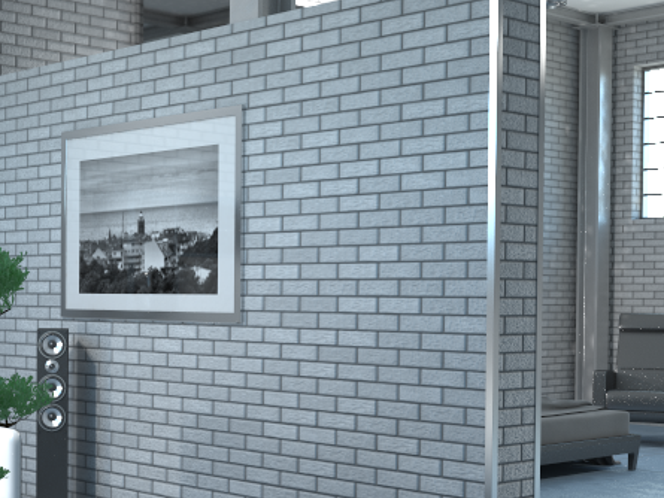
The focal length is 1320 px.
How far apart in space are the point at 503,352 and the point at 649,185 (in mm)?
8513

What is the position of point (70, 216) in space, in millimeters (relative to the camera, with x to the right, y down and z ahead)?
(-1414, -174, 7125)

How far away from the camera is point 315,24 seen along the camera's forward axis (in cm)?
585

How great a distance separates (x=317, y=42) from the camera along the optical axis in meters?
5.84

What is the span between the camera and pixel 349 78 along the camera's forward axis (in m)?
5.70

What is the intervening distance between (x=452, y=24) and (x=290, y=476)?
6.86 ft

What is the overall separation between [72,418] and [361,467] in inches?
85.3

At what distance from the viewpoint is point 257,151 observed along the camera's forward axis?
6.10 metres

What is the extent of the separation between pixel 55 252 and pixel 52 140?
62 cm

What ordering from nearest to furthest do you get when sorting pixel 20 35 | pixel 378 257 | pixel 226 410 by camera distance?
pixel 378 257 < pixel 226 410 < pixel 20 35

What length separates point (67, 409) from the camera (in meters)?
6.87

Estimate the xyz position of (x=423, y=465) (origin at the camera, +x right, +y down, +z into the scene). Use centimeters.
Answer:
(37, 88, 533)

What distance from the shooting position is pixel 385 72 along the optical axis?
555 centimetres

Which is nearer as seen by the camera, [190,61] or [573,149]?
[190,61]

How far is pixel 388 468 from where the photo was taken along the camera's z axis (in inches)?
215

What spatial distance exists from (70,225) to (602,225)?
284 inches

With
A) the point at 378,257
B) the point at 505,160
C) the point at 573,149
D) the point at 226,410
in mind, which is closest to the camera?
the point at 505,160

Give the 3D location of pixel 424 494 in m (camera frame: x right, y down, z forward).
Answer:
(0.37, 0.99, 5.33)

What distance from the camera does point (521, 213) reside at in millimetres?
5247

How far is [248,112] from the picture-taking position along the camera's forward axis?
242 inches

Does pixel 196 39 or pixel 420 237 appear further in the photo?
pixel 196 39

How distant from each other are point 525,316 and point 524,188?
0.50 meters

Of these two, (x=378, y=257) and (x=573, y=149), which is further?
(x=573, y=149)
